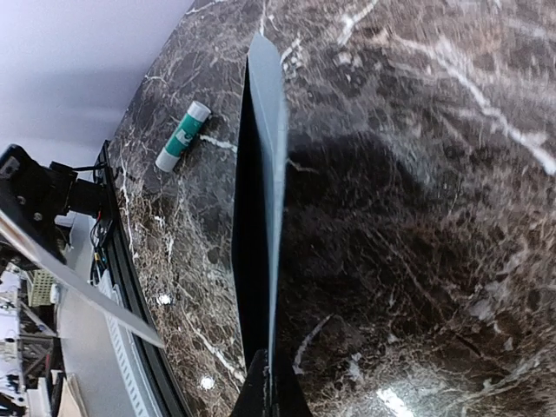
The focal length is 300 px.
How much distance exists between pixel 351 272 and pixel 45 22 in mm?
701

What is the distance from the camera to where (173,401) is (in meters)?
0.26

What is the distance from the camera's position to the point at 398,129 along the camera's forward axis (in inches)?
6.76

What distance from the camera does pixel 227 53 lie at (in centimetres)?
34.0

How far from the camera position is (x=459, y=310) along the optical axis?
4.92 inches

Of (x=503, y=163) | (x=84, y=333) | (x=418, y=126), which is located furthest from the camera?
(x=84, y=333)

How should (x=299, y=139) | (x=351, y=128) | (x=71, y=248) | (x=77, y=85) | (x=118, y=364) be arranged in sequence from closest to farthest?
(x=351, y=128)
(x=299, y=139)
(x=118, y=364)
(x=77, y=85)
(x=71, y=248)

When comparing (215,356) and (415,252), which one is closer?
(415,252)

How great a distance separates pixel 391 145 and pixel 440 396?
149 mm

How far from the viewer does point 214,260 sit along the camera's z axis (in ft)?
0.84

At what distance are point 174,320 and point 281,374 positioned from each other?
9.41 inches

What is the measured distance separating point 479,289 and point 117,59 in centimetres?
71.3

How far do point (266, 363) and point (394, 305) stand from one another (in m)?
0.10

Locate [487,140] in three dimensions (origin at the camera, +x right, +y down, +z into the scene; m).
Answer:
(0.121, -0.038, 0.132)

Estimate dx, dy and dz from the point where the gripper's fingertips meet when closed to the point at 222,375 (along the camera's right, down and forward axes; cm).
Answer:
(-3.9, 8.6, 12.5)

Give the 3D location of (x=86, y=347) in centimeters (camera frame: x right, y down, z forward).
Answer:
(-35.2, 26.4, 45.5)

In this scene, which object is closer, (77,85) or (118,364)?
(118,364)

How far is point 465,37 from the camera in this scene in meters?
0.15

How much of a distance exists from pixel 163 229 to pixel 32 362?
11.956ft

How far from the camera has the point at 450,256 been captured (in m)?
0.14

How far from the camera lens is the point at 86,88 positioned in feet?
1.77

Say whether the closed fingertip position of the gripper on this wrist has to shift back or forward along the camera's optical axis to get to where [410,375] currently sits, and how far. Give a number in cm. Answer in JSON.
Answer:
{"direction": "forward", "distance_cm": 3.8}

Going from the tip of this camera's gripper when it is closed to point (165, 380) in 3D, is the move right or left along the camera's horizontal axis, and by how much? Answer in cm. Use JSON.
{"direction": "left", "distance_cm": 11.2}

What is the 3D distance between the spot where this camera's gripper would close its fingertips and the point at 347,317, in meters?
0.09

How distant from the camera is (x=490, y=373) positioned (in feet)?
0.34

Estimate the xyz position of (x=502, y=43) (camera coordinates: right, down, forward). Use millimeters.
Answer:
(148, -105, 129)
